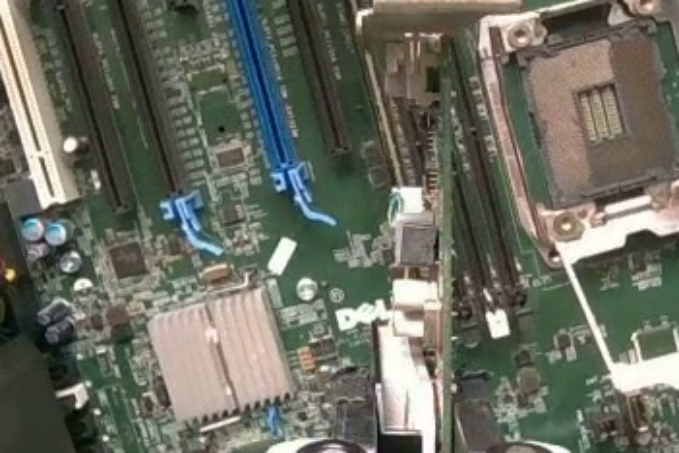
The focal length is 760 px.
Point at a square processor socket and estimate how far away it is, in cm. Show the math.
Position in the image: (604, 126)
Edge pixels: (584, 38), (619, 195)
Size in pixels = sqrt((619 - 584)^2 + (195 - 38)^2) = 161 px
True size: about 5.9 cm
Depth = focal length * true size / size in pixels = 760 * 5.9 / 161 = 27.9 cm
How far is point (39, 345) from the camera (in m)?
0.28
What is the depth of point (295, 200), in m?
0.27
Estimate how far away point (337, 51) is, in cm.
27.6
